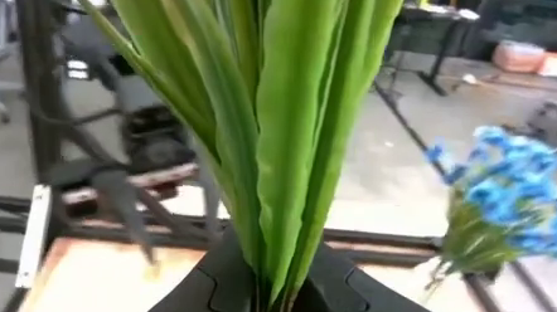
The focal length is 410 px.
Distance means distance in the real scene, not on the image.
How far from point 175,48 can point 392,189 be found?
268.4cm

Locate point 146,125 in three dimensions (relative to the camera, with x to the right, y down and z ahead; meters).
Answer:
(-0.117, -0.027, 0.353)

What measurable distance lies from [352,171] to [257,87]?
272.4cm

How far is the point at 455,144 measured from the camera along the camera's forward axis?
11.081ft

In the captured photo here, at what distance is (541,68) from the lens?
547.1 centimetres

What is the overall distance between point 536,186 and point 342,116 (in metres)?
0.515

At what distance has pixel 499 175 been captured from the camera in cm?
53.4

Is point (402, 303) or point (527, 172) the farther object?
point (527, 172)

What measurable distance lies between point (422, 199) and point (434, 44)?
2.973 m

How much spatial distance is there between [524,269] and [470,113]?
2150 millimetres

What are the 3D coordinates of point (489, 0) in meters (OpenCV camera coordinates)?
(2.447, -1.819, 5.128)

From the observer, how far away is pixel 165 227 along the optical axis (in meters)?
0.663

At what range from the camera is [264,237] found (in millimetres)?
78

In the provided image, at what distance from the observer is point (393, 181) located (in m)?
2.734

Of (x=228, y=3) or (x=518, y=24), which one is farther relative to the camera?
(x=518, y=24)

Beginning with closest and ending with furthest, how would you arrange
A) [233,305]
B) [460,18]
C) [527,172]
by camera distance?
[233,305]
[527,172]
[460,18]

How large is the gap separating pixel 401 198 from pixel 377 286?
8.601 ft

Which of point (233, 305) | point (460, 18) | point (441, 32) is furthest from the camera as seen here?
point (441, 32)

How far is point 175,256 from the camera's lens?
67.7cm

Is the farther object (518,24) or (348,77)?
(518,24)

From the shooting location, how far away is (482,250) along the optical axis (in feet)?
1.839

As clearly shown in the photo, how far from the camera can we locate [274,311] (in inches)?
3.19

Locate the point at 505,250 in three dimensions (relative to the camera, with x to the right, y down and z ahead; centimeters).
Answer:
(27.6, 11.7, 53.0)
